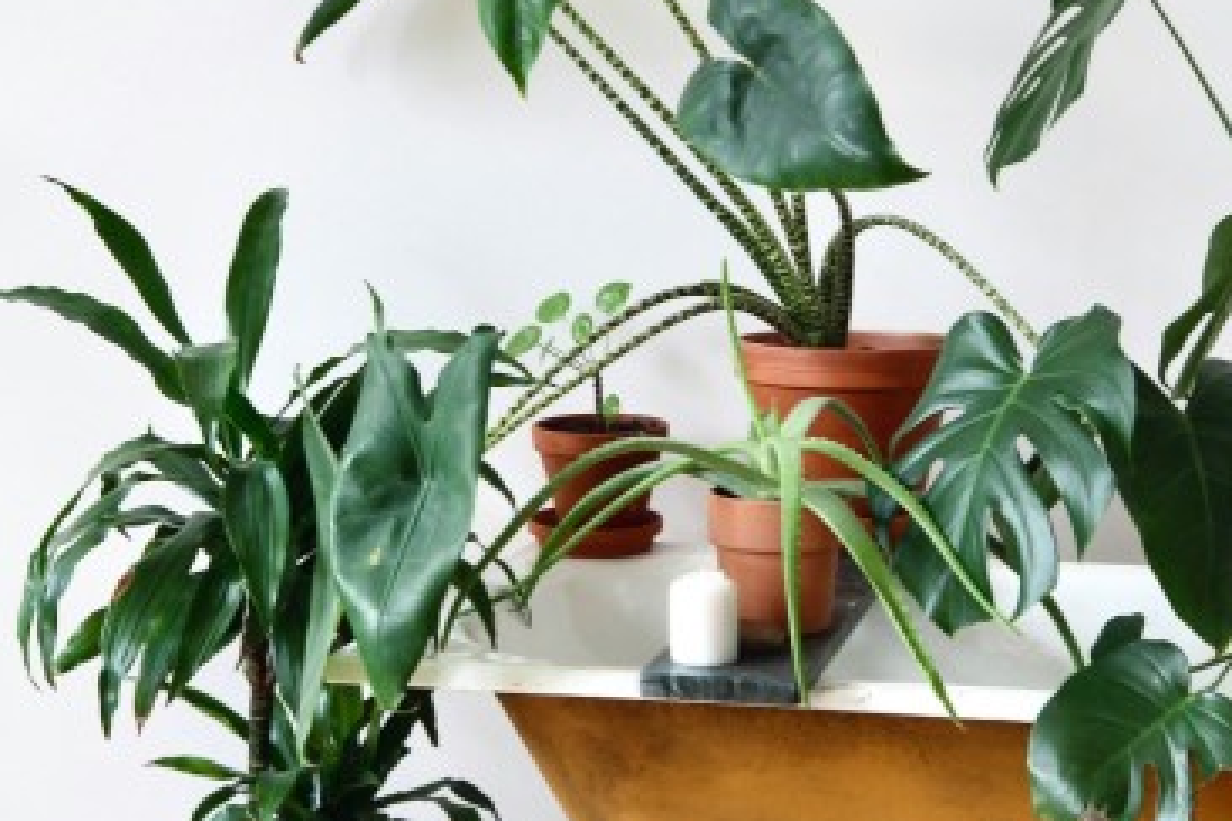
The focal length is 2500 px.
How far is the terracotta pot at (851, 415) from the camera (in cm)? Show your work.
Edge pixels: (740, 357), (938, 357)
Actual size ~ 18.1 cm
Size in pixels = 938 - 740 = 198 px
Depth = focal length * actual size / size in pixels = 2500 * 18.1 / 198 = 228.5 cm
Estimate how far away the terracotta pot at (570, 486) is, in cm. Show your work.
Edge pixels: (600, 413), (600, 559)
Actual size ~ 14.4 cm
Size in pixels = 559 - 413 = 146 px
Depth = focal length * actual size / size in pixels = 2500 * 14.4 / 146 = 246.6 cm
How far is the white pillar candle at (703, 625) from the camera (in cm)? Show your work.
Edge pixels: (703, 567), (703, 671)
Actual size ~ 8.2 cm
Size in pixels = 671 - 567 = 104 px
Depth = focal length * actual size / size in pixels = 2500 * 8.2 / 104 = 197.1 cm
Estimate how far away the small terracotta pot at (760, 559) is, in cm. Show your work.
Edge pixels: (765, 500), (765, 647)
Actual size ~ 12.0 cm
Size in pixels = 647 - 500 = 147 px
Depth = focal length * actual size / size in pixels = 2500 * 12.0 / 147 = 204.1 cm
